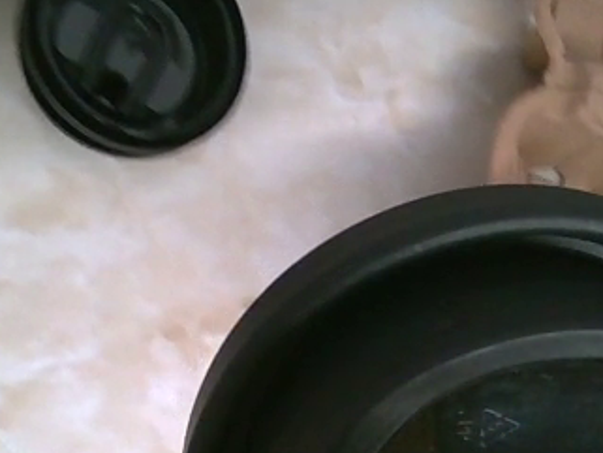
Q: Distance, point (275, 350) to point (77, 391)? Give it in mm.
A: ~234 millimetres
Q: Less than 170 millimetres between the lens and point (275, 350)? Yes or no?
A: yes
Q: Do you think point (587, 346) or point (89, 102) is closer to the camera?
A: point (587, 346)
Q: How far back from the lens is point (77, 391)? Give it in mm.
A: ~299 millimetres
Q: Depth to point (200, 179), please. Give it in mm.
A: ~327 millimetres
